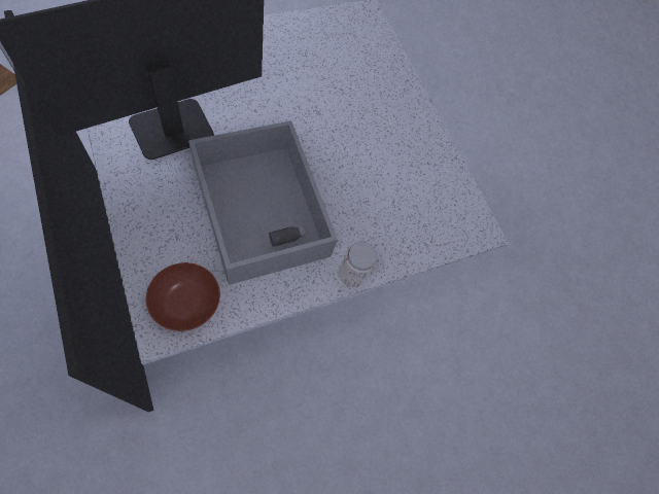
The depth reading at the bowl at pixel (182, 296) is one hundred twenty-eight centimetres.
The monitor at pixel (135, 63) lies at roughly one hundred twenty centimetres from the camera.
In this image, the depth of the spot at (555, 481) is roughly one hundred ninety-eight centimetres.
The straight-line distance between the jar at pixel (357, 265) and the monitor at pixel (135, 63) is seventy-five centimetres.
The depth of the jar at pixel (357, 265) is one hundred twenty-four centimetres.
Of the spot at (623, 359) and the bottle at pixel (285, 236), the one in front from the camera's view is the bottle at pixel (285, 236).
